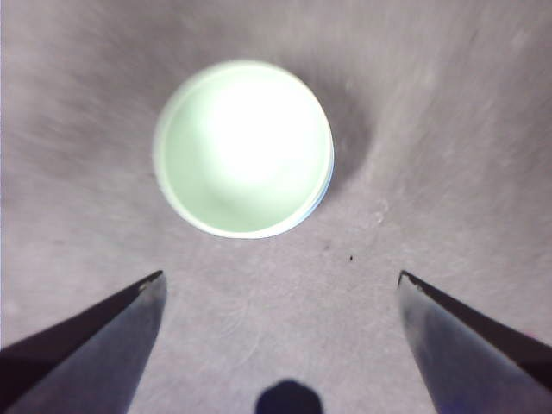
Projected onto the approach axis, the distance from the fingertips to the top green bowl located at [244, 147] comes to 23 cm.
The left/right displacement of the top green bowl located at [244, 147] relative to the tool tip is 3 cm to the left.
